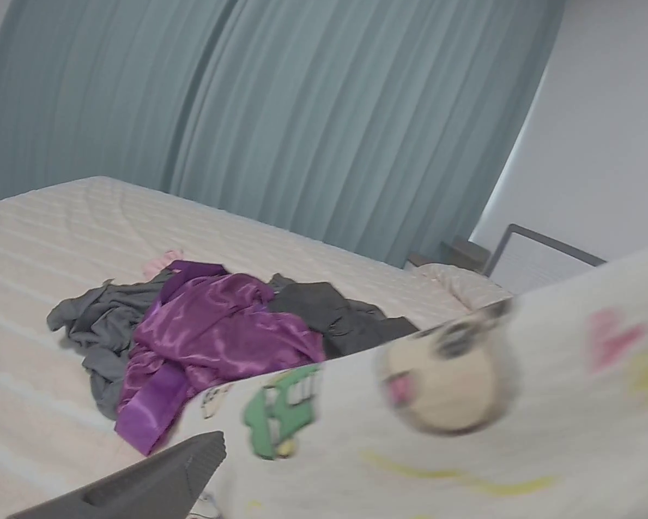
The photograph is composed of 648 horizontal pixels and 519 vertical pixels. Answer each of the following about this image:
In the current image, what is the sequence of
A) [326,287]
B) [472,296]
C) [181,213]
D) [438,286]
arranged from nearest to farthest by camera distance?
[326,287] → [181,213] → [472,296] → [438,286]

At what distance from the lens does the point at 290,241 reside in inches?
41.84

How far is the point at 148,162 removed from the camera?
1335mm

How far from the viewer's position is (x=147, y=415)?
209 mm

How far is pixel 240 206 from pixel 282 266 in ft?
2.738

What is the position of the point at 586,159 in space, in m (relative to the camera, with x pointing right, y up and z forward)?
(1.255, 0.541, 1.013)

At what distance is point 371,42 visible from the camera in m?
1.271

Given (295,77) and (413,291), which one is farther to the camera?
(295,77)

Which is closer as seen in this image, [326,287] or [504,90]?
[326,287]

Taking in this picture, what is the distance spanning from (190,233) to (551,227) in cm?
154.0

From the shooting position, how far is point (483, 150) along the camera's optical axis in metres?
1.540

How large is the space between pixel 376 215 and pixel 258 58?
1029 mm

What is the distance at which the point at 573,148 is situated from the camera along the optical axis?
109.4 centimetres

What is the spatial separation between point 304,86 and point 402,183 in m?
0.734

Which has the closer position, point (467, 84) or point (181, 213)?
point (181, 213)

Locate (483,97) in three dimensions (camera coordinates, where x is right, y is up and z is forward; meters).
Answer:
(0.913, 0.993, 1.419)

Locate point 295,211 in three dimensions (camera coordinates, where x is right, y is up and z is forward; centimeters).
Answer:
(-15.3, 25.7, 152.9)

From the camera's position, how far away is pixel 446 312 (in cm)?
90.5

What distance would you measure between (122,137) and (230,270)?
125.4 cm

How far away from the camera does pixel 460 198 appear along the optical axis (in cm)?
165.2

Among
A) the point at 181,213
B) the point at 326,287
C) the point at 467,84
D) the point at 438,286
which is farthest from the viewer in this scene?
the point at 467,84

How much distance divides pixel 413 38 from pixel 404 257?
1274 millimetres

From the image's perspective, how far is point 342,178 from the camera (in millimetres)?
1502
